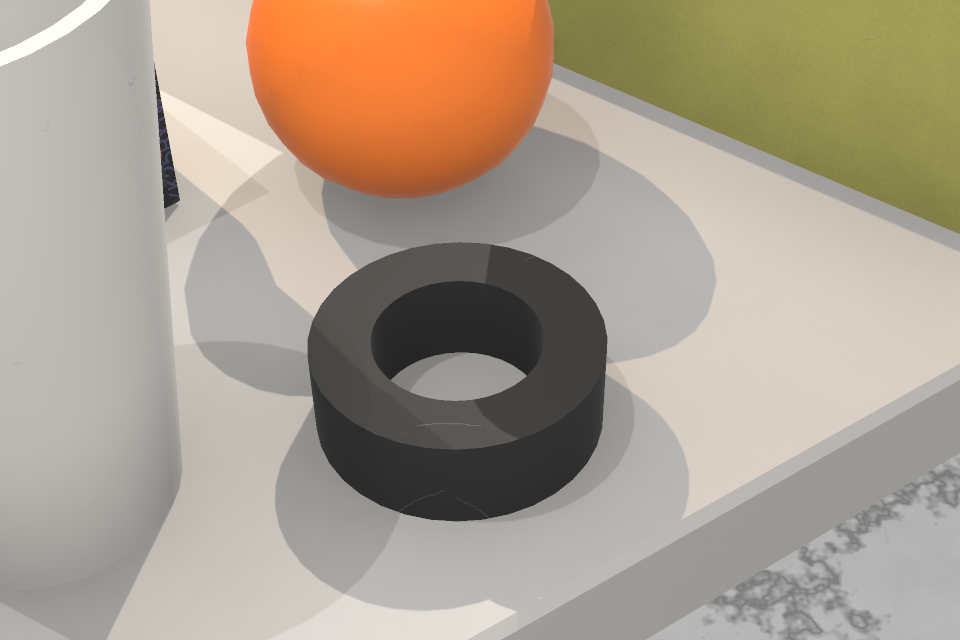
Q1. From the spot at pixel (171, 194), how far is the spot at pixel (675, 71)? Report lengths in m.
A1. 0.120 m

Q2. From the spot at pixel (338, 335), how far is the spot at pixel (810, 137)? Report lengths in m.
A2. 0.125 m

Q3. From the spot at pixel (645, 470), how far is the spot at pixel (796, 387)? Report lengths in m.
A3. 0.038 m

Q4. Please report the distance between the lens and the spot at pixel (796, 387). Report lengths in m.
A4. 0.296 m

Q5. What is the depth value of the spot at pixel (675, 71)? Report lengths in m.
A5. 0.356 m

Q6. Could you check if the spot at pixel (248, 477) is closer to the camera than 0.5 m?
A6. yes

Q7. Which object, the spot at pixel (810, 137) or the spot at pixel (645, 470), has more distance to the camera?
A7. the spot at pixel (810, 137)

Q8. depth from camera for the spot at pixel (338, 335)
Report lengths in m.
A8. 0.280 m

